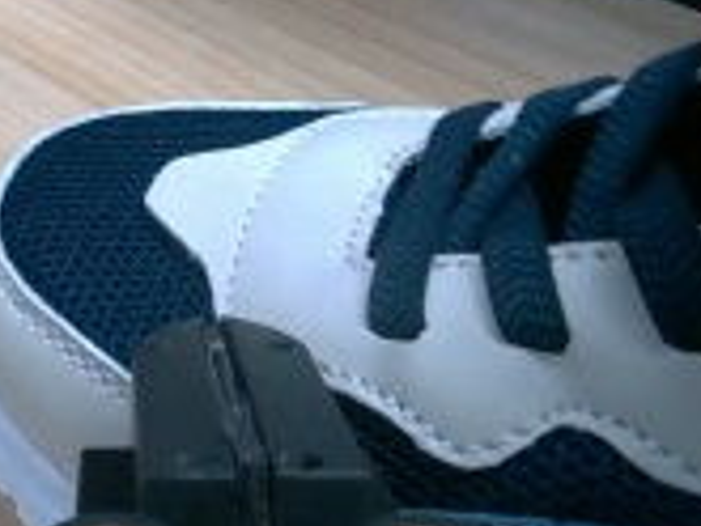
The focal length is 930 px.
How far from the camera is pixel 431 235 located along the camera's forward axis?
0.131 m

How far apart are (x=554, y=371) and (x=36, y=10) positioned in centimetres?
18.7

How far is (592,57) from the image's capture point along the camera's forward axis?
244mm

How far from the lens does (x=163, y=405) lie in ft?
0.285

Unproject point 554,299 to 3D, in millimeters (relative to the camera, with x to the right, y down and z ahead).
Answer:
(24, 5, 119)

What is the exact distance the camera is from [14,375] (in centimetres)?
11.8

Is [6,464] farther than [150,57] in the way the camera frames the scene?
No

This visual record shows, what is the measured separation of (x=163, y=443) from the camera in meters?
0.080

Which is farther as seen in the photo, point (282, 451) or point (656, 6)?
point (656, 6)

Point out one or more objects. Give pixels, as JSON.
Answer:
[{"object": "laces", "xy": [511, 205]}]

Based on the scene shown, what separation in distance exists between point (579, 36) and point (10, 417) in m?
0.181

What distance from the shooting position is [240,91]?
0.741ft

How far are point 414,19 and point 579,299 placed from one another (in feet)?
0.490

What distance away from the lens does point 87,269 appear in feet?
0.418

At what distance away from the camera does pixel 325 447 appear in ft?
0.270

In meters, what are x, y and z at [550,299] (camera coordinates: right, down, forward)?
(0.023, 0.005, 0.119)

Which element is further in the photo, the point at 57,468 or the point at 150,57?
the point at 150,57

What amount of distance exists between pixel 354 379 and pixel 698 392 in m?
0.037
